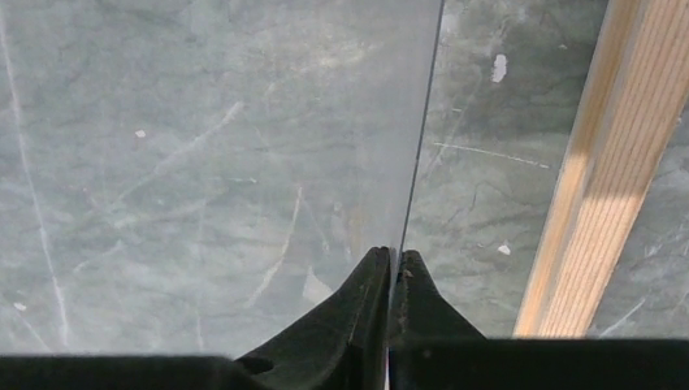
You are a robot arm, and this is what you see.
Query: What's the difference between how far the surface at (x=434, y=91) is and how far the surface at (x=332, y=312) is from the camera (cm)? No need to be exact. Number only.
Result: 6
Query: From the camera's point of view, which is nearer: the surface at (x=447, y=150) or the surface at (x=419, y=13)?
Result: surface at (x=419, y=13)
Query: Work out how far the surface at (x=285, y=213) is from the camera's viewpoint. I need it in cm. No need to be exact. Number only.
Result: 21
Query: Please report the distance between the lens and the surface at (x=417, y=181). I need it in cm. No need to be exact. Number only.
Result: 18
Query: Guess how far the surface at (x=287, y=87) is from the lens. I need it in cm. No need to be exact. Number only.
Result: 18
